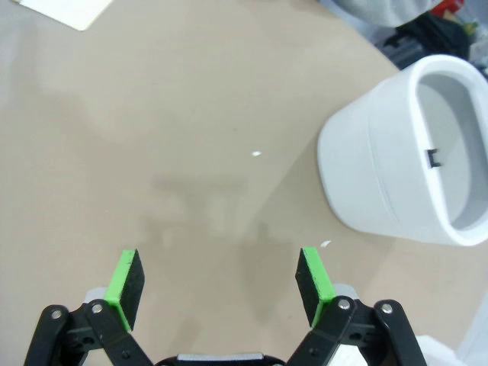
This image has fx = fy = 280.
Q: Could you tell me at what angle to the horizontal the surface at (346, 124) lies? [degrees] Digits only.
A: 89
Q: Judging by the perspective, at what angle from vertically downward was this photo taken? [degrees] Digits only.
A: 11
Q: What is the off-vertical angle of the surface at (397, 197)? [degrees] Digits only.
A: 1
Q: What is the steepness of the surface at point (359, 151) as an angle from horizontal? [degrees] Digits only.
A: 90
